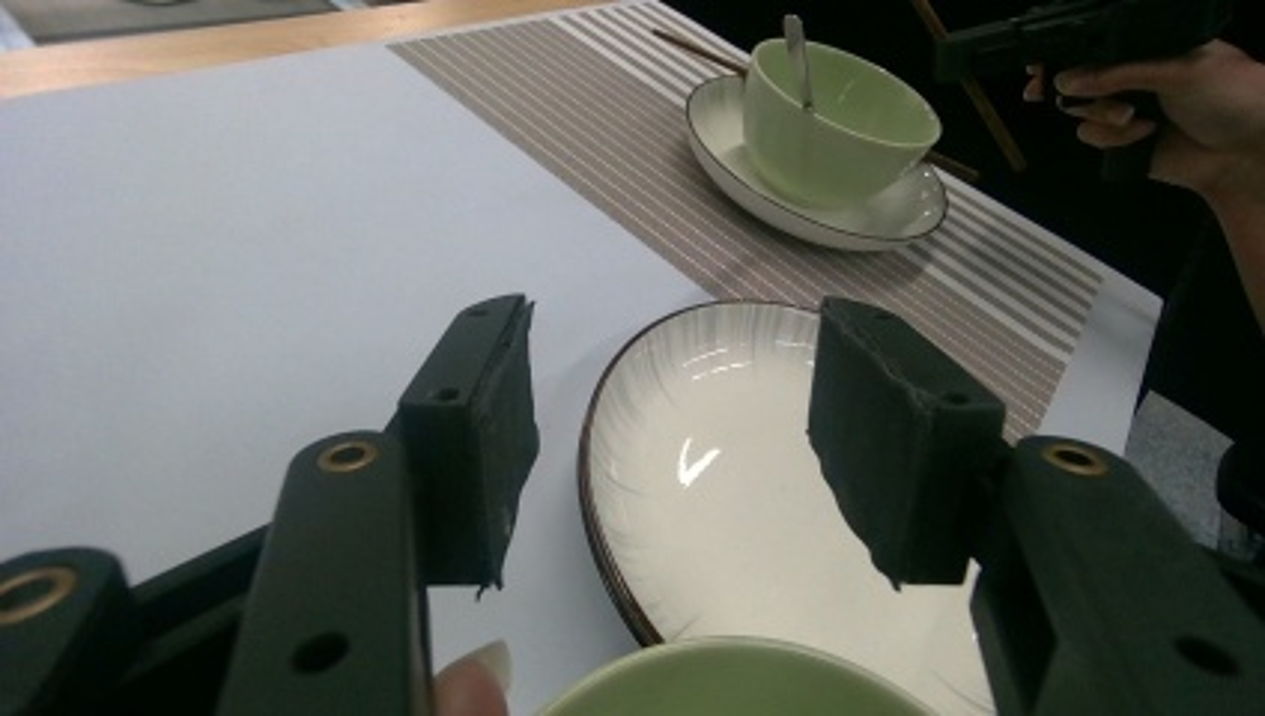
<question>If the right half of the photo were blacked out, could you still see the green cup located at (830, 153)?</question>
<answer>No.</answer>
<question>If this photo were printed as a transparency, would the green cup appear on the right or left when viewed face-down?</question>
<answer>Left.</answer>
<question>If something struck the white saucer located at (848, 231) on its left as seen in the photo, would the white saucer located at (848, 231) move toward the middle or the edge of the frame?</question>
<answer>The edge.</answer>
